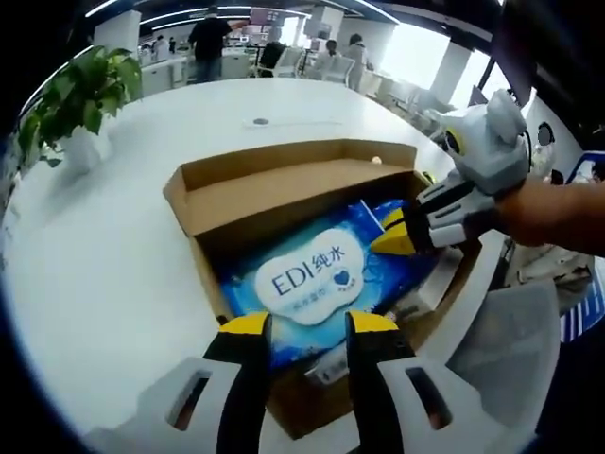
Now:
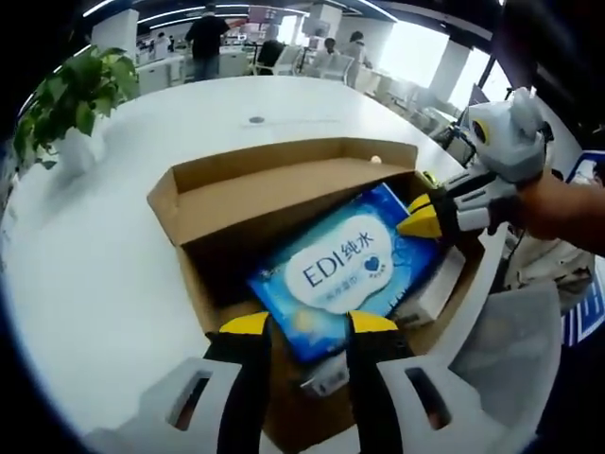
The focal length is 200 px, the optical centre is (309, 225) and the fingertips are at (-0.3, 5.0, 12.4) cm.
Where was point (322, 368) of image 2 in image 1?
[324, 358]
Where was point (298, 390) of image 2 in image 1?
[302, 378]
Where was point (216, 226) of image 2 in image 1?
[227, 219]
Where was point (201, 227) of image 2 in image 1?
[212, 220]
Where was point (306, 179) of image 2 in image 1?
[310, 177]
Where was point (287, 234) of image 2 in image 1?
[286, 231]
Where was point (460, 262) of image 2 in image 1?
[457, 258]
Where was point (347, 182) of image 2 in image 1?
[349, 180]
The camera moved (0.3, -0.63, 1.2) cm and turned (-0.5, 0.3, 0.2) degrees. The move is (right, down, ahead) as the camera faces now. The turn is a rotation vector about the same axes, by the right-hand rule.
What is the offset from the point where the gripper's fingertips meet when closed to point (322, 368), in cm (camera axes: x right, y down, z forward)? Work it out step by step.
In image 1: (324, 358)
Lens distortion: too large to triangulate
Depth by eye: about 13.5 cm
Right of the camera: about 1.1 cm
Down from the camera: about 11.9 cm
Offset = (right, down, depth) - fingertips = (1.1, 11.9, 13.5) - (-0.3, 5.0, 12.4) = (1.4, 6.9, 1.1) cm
Is that point where the fingertips would close? no
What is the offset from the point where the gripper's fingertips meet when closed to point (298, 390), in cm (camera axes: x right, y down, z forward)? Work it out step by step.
In image 1: (302, 378)
Lens distortion: too large to triangulate
Depth by eye: about 13.2 cm
Right of the camera: about -1.0 cm
Down from the camera: about 14.6 cm
Offset = (right, down, depth) - fingertips = (-1.0, 14.6, 13.2) - (-0.3, 5.0, 12.4) = (-0.7, 9.6, 0.8) cm
Is that point where the fingertips would close? no
